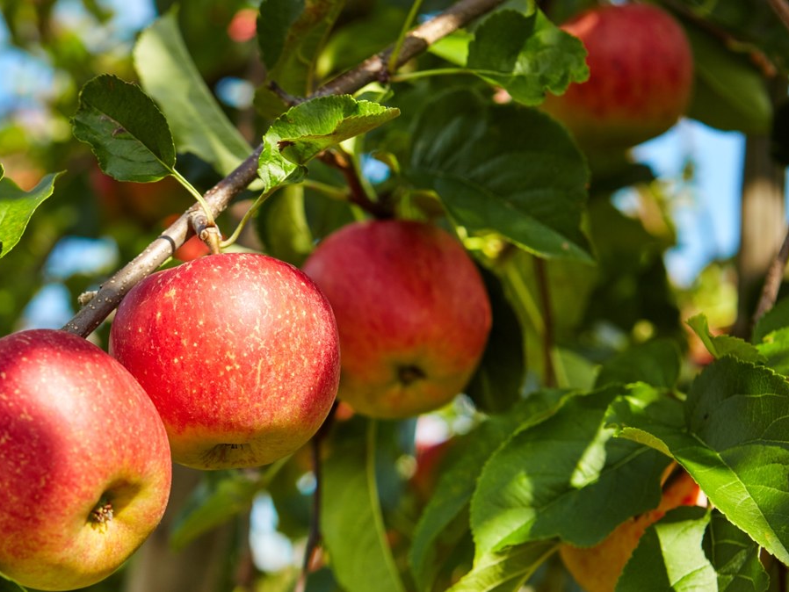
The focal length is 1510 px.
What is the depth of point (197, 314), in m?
0.484
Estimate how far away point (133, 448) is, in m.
0.452
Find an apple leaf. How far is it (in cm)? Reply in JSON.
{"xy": [741, 448], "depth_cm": 49.6}
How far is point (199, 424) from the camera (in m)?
0.483
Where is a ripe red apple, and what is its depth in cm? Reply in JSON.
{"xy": [231, 357], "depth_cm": 48.0}
